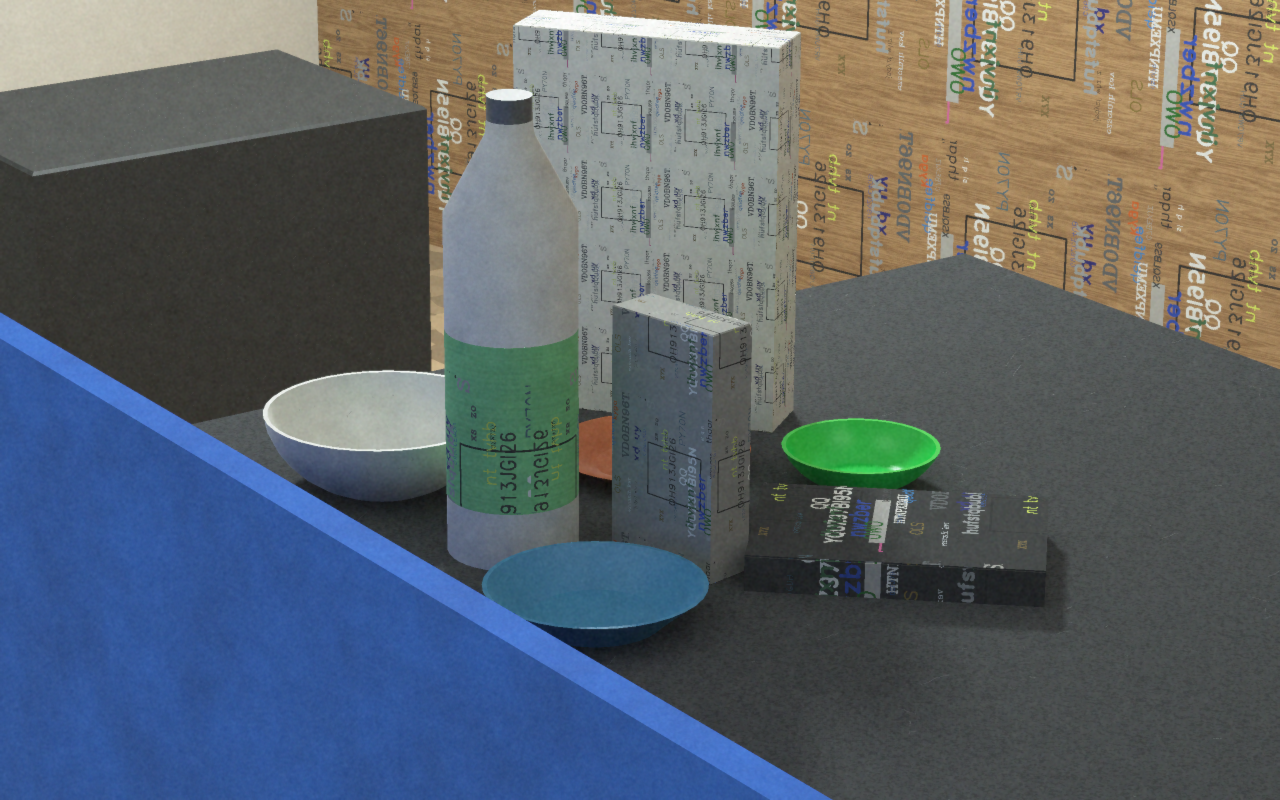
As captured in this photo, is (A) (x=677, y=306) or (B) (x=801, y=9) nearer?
(A) (x=677, y=306)

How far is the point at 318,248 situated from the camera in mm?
4216

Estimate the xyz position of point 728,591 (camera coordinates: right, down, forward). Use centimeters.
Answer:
(5.7, 12.4, 216.4)

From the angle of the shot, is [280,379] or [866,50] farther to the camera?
[866,50]

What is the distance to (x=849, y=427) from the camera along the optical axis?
94.12 inches

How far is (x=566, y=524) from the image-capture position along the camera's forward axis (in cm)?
220.3

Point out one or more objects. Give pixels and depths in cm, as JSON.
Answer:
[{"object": "box", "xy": [674, 176], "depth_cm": 240.5}, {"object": "book", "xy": [898, 544], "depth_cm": 217.5}]

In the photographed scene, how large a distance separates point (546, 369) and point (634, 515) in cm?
12.4

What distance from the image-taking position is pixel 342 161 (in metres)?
4.201

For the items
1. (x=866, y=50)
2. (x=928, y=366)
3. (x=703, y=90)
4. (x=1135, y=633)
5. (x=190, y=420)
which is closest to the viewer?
(x=1135, y=633)

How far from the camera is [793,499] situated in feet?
7.382

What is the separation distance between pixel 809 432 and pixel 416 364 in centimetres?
202.1

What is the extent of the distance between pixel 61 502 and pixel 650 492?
1.620 ft

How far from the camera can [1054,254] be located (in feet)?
16.865

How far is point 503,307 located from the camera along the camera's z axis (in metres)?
2.132

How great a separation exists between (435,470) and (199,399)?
194.7cm

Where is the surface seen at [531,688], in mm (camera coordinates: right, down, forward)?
(-47, 125, 1444)

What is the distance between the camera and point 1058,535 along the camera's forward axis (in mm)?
2258
